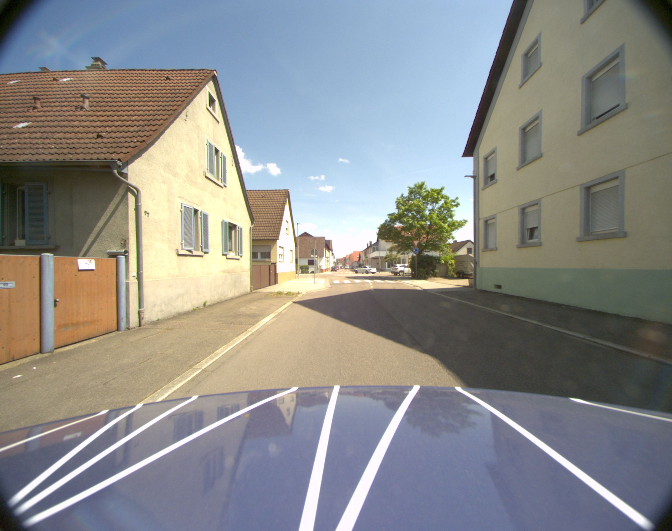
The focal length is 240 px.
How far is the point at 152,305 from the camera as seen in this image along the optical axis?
6271mm

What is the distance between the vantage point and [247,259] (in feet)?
42.1

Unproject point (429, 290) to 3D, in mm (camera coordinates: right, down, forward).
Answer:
(5849, 1392, 15000)

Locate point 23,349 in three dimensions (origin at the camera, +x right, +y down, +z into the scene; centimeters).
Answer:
(-514, 133, 386)

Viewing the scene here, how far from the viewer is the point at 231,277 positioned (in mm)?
10838

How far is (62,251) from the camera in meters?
5.53

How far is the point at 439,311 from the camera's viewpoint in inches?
330

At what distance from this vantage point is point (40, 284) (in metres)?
3.98

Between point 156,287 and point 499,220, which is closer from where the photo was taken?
point 156,287

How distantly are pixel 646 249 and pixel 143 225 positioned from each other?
12.6 metres

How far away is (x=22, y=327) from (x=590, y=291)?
13.2 metres

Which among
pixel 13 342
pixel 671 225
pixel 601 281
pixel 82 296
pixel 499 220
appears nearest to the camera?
pixel 13 342

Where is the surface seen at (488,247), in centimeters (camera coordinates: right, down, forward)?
(811, -110, 1264)

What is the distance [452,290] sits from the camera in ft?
46.6

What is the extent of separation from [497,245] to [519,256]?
5.19 ft

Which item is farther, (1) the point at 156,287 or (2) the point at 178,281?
(2) the point at 178,281

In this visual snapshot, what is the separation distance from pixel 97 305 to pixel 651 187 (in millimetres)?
12964

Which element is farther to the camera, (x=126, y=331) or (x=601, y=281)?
(x=601, y=281)

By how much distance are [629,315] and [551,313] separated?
5.23ft

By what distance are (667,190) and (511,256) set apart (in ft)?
17.6

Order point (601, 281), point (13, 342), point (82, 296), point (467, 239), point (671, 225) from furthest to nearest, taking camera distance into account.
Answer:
point (467, 239) > point (601, 281) > point (671, 225) > point (82, 296) > point (13, 342)

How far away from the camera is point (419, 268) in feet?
81.9

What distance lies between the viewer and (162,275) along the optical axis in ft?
21.9
